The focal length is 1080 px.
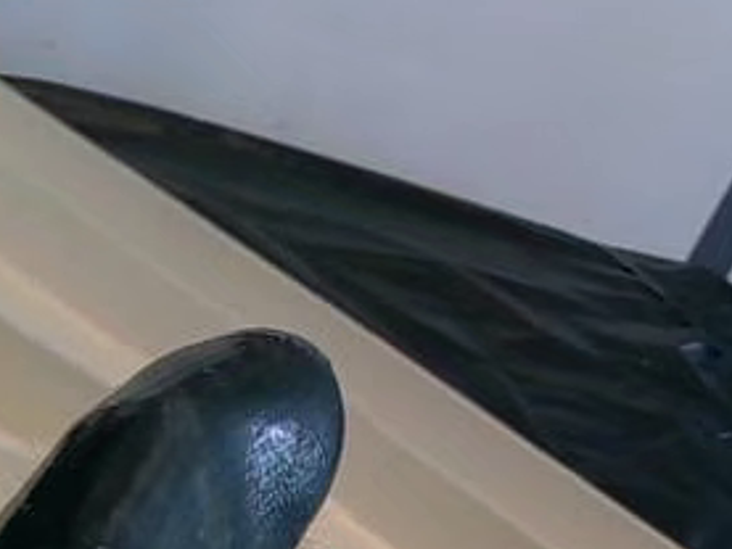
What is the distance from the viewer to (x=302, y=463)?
0.311 ft

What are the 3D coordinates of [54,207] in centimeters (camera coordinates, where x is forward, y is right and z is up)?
(39.8, -10.6, 2.3)

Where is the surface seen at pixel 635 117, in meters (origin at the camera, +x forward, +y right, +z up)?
(0.887, 0.226, 0.132)

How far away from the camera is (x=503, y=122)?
2.757 feet

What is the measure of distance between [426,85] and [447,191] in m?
0.092

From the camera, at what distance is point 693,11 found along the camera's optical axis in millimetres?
862

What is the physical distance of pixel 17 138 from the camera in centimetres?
42.7

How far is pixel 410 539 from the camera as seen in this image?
1.040 ft

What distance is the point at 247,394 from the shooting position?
0.088 m

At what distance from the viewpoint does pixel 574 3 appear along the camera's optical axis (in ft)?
2.683

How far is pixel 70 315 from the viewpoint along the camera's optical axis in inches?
14.56

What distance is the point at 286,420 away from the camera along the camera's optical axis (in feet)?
0.303

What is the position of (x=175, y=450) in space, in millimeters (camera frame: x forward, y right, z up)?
(76, -13, -12)

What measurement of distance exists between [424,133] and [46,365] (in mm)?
542
